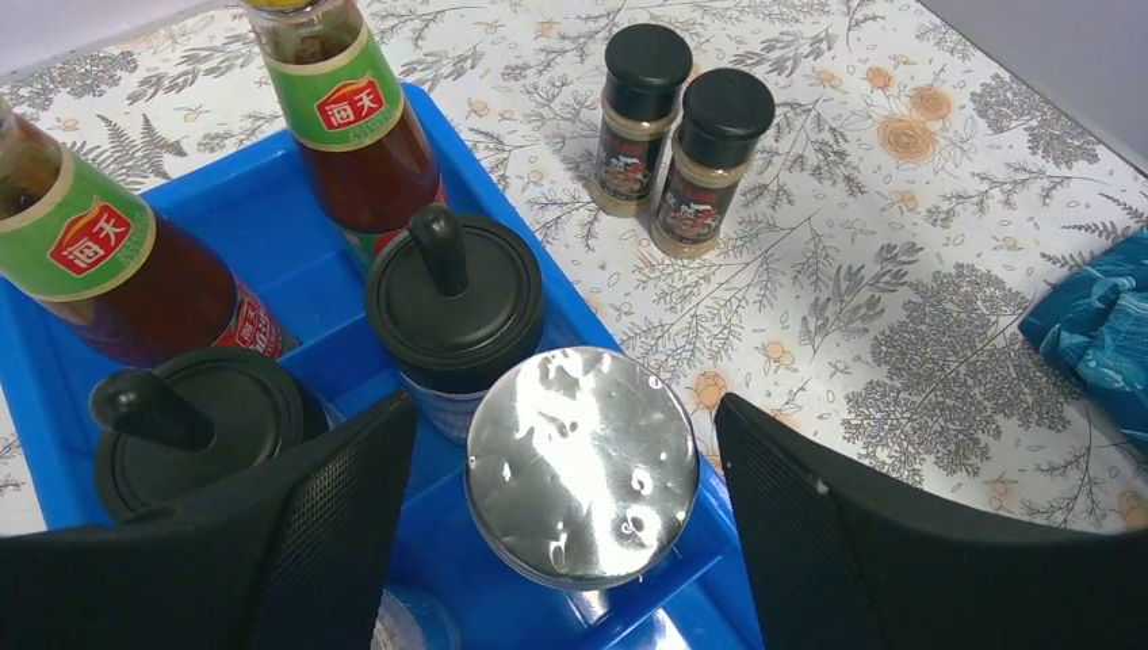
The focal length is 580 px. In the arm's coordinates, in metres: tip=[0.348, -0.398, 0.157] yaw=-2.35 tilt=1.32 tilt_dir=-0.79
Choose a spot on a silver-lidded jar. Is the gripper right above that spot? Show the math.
Silver-lidded jar: pixel (582, 462)
Where the gripper would land: (568, 404)
Gap right in the picture ≈ 0.003 m
Gap up in the picture ≈ -0.017 m
Picture right, in the arm's axes = (cos(yaw), sin(yaw)) = (cos(-2.35), sin(-2.35)) = (-0.703, -0.711)
Picture up, in the arm's axes = (-sin(yaw), cos(yaw)) = (0.711, -0.703)
Move = gap right × picture right + gap up × picture up = 0.003 × (-0.703, -0.711) + (-0.017) × (0.711, -0.703) = (-0.014, 0.010) m
Target = tip + move = (0.348, -0.398) + (-0.014, 0.010) = (0.334, -0.388) m
Distance to move = √((-0.014)² + 0.010²) = 0.017 m
Lined up (within 0.02 m)? 0.017 < 0.02, so yes
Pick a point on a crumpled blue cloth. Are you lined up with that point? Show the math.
Crumpled blue cloth: pixel (1097, 327)
Where the gripper would land: (568, 404)
Gap right in the picture ≈ 0.290 m
Gap up in the picture ≈ 0.092 m
Picture right, in the arm's axes = (cos(yaw), sin(yaw)) = (cos(-2.35), sin(-2.35)) = (-0.703, -0.711)
Picture up, in the arm's axes = (-sin(yaw), cos(yaw)) = (0.711, -0.703)
Move = gap right × picture right + gap up × picture up = 0.290 × (-0.703, -0.711) + 0.092 × (0.711, -0.703) = (-0.138, -0.271) m
Target = tip + move = (0.348, -0.398) + (-0.138, -0.271) = (0.210, -0.669) m
Distance to move = √((-0.138)² + (-0.271)²) = 0.304 m
Lined up (within 0.02 m)? 0.304 ≥ 0.02, so no
